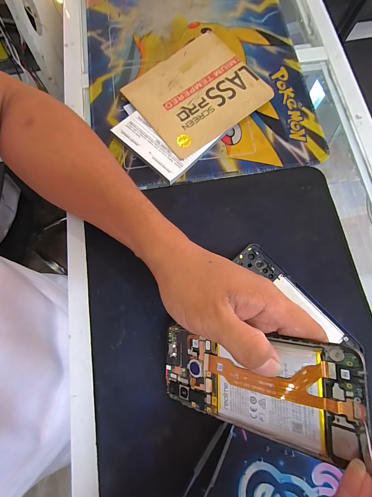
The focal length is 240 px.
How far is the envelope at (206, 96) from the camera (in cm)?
31.4
